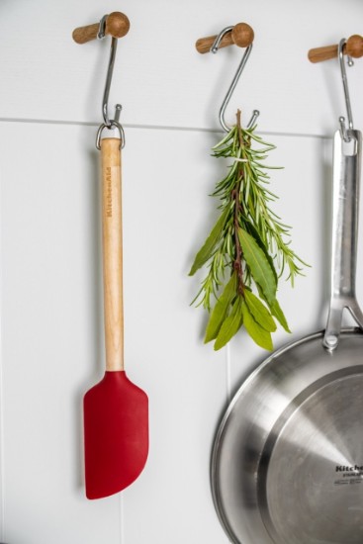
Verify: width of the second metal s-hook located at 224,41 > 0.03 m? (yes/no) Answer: Yes.
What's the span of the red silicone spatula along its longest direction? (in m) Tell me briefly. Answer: Somewhere around 0.306 m.
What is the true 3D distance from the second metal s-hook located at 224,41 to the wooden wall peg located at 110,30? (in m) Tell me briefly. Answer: Around 0.122 m, point to point.
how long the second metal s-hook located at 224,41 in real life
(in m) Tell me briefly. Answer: Estimated 0.093 m.
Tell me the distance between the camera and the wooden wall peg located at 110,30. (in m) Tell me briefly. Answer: Somewhere near 0.933 m.
